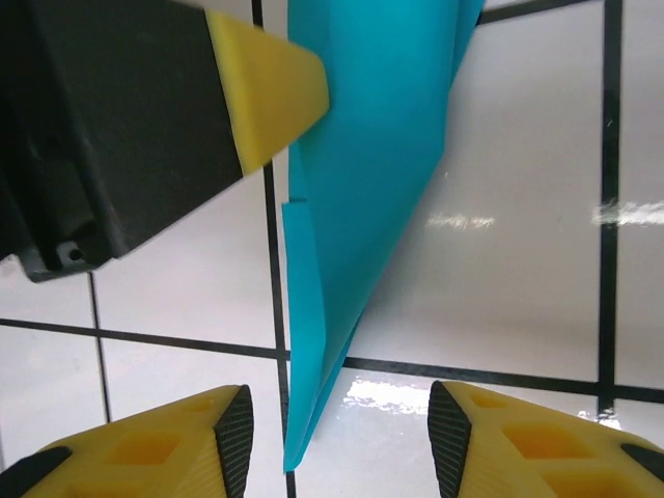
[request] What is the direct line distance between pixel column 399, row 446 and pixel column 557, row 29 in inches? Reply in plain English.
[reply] Pixel column 399, row 446 and pixel column 557, row 29 sit about 5.1 in from each other.
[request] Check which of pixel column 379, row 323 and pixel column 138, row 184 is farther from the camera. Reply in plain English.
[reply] For pixel column 379, row 323 versus pixel column 138, row 184, the deeper object is pixel column 379, row 323.
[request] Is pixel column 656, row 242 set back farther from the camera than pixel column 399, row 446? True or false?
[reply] False.
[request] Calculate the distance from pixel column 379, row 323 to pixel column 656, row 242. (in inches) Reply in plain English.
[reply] distance from pixel column 379, row 323 to pixel column 656, row 242 is roughly 3.0 in
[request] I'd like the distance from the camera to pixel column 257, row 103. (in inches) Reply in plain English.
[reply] Pixel column 257, row 103 is at a depth of 3.7 in.
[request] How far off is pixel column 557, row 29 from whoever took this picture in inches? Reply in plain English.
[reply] The distance between the lens and pixel column 557, row 29 is 4.0 in.
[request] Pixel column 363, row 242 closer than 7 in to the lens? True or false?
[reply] True.
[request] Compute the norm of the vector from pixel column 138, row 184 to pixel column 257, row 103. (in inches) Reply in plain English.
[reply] Pixel column 138, row 184 and pixel column 257, row 103 sit about 1.2 in from each other.
